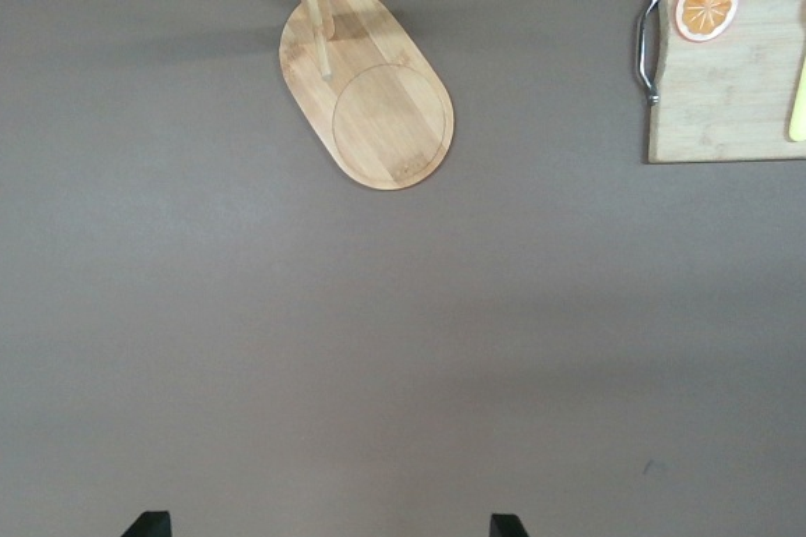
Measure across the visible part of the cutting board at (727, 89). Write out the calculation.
Actual span ≈ 12.7 cm
Endpoints: (727, 29), (727, 159)
Span in pixels = 159 − 29 = 130 px
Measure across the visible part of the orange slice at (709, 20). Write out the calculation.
Actual span ≈ 5.5 cm
Endpoints: (675, 20), (731, 20)
Span in pixels = 731 − 675 = 56 px
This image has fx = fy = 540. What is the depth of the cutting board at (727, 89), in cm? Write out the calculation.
Distance from the camera = focal length × actual span ÷ span in pixels = 540 × 12.7 ÷ 130 = 52.8 cm
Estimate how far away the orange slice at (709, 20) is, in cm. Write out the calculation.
Distance from the camera = focal length × actual span ÷ span in pixels = 540 × 5.5 ÷ 56 = 53.0 cm
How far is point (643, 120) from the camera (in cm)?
57.6
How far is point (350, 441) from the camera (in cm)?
64.8
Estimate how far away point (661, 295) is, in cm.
60.9
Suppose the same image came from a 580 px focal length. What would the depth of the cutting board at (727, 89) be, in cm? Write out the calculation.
Distance from the camera = focal length × actual span ÷ span in pixels = 580 × 12.7 ÷ 130 = 56.7 cm
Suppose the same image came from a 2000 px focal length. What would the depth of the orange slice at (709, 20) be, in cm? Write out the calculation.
Distance from the camera = focal length × actual span ÷ span in pixels = 2000 × 5.5 ÷ 56 = 196.4 cm
